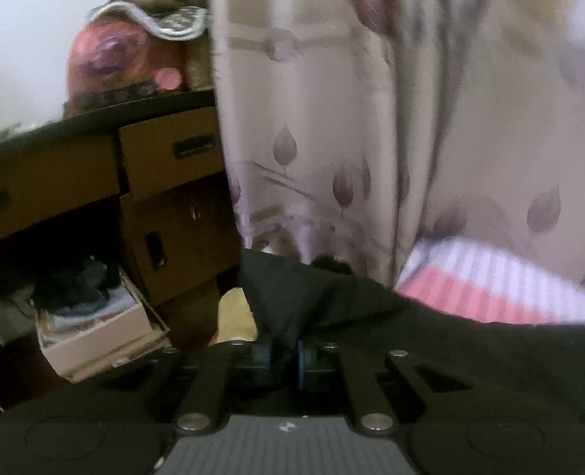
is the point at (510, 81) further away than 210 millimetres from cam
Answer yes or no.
yes
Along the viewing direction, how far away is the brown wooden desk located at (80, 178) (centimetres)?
About 48.5 centimetres from the camera.
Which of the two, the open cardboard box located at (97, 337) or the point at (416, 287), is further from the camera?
The farther one is the open cardboard box located at (97, 337).
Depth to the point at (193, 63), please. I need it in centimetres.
Maybe 58.7 centimetres.
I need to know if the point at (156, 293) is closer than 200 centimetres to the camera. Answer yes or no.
yes
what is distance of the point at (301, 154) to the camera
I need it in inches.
Looks like 25.9 inches.
